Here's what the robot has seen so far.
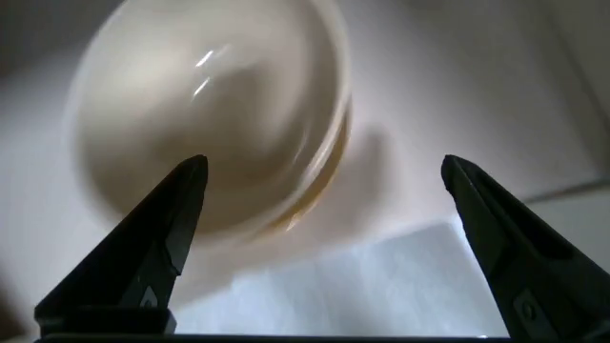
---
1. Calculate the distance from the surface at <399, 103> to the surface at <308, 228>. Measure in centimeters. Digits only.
23.6
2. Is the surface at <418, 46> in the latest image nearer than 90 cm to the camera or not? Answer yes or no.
Yes
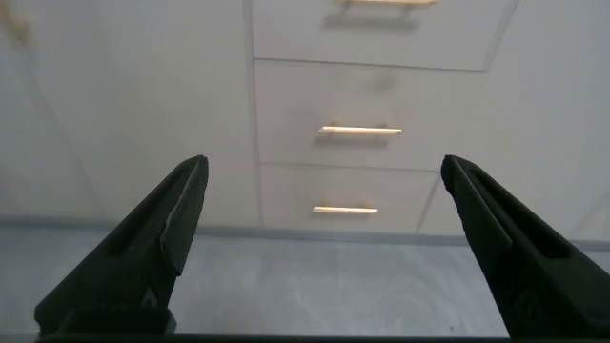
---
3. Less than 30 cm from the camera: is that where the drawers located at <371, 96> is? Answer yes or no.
No
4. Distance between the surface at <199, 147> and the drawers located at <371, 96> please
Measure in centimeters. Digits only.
37.0
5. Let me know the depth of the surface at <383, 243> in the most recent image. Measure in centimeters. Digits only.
85.3
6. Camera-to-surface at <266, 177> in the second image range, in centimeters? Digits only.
71.4
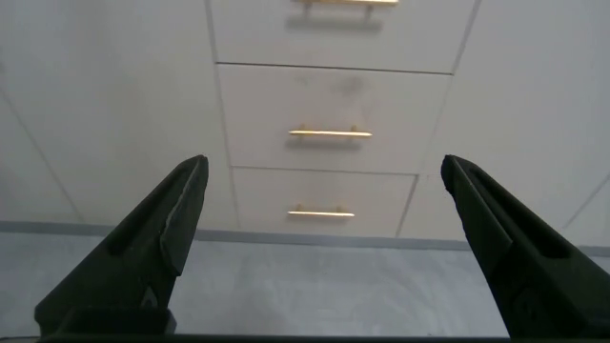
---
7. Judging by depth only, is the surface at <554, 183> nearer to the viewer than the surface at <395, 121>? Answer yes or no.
No
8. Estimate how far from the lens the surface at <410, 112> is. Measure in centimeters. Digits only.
58.8
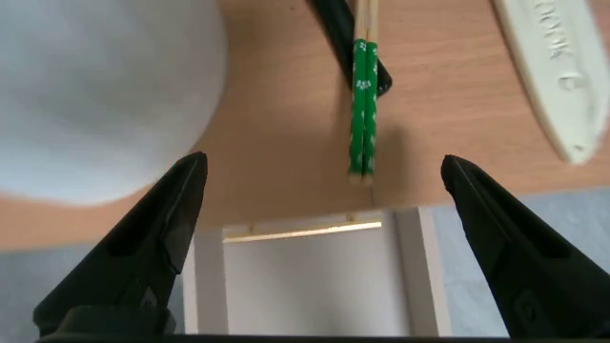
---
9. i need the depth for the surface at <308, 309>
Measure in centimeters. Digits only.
54.9
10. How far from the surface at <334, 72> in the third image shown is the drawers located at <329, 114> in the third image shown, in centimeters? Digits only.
8.6
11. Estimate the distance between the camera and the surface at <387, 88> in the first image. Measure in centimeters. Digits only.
48.0
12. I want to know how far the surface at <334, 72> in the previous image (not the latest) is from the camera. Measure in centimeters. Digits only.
53.7
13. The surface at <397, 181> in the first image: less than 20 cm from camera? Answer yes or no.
No
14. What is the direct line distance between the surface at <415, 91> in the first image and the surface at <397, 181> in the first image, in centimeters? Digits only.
14.0
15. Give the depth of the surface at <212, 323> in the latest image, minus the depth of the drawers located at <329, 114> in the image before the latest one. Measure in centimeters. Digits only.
-11.2
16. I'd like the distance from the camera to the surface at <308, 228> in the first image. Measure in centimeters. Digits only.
47.5
